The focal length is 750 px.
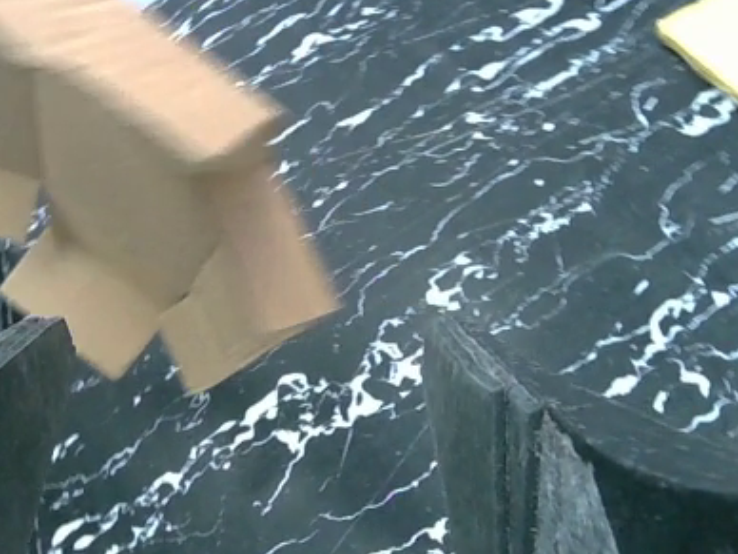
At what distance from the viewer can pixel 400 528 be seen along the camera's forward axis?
0.413 m

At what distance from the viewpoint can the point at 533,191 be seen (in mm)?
503

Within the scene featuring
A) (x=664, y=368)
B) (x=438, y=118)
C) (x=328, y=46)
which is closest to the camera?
(x=664, y=368)

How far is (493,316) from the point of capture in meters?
0.463

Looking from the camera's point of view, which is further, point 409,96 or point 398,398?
point 409,96

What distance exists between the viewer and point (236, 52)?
0.721 meters

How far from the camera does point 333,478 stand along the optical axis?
441mm

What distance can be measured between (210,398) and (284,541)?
0.380ft

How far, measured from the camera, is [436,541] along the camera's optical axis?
0.401m

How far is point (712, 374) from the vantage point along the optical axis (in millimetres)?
401

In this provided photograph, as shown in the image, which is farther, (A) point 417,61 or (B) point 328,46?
(B) point 328,46

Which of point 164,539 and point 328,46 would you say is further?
point 328,46

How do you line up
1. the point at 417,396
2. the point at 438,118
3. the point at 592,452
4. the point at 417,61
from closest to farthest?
1. the point at 592,452
2. the point at 417,396
3. the point at 438,118
4. the point at 417,61

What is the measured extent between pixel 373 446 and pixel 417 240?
0.145m

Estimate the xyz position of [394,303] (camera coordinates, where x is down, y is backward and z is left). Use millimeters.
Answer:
(17, -493, -15)

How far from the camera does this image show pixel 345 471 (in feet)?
1.448

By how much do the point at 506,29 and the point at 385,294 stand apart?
24.9 cm

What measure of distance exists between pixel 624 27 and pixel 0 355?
1.762 feet

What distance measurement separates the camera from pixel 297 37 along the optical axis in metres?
0.697

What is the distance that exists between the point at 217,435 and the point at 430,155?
0.249 meters

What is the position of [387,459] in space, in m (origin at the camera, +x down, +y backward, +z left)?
(0.104, -0.436, -0.009)

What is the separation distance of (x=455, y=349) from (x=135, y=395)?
17.38 inches

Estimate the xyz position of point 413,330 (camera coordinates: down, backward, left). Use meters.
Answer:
(0.033, -0.477, -0.027)
